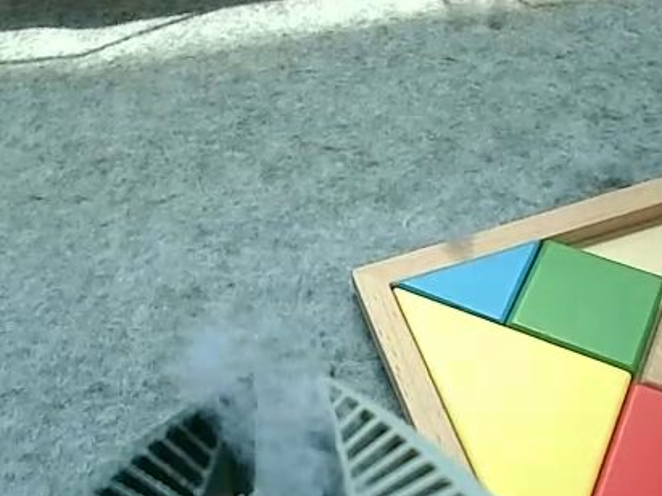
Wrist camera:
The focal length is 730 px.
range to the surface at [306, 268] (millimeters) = 235
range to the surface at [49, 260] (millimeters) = 246
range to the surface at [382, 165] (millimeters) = 262
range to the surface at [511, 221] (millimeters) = 240
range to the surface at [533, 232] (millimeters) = 225
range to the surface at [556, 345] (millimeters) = 197
